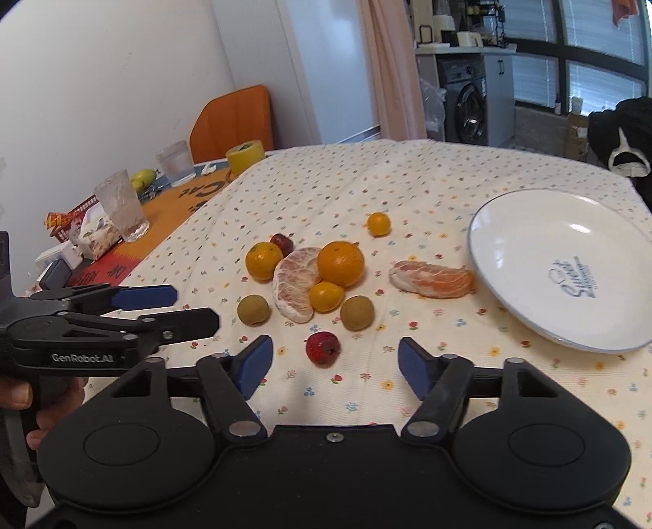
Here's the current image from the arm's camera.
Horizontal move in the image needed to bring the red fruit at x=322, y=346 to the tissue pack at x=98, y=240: left.
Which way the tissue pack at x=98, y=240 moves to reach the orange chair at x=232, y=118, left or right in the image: right.
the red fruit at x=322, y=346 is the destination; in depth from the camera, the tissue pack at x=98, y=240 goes closer
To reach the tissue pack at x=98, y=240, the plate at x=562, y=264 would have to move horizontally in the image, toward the left.
